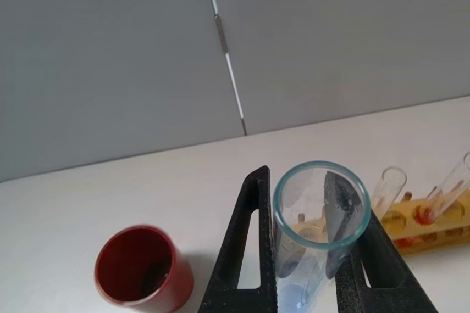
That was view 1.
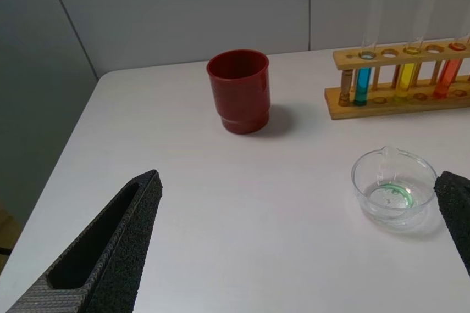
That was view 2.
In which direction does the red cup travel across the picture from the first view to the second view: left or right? right
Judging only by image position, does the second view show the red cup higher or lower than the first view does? higher
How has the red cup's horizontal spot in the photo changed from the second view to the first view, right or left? left
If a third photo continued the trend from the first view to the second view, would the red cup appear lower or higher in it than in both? higher
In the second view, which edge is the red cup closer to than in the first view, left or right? right
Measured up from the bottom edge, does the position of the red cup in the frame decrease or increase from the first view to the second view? increase
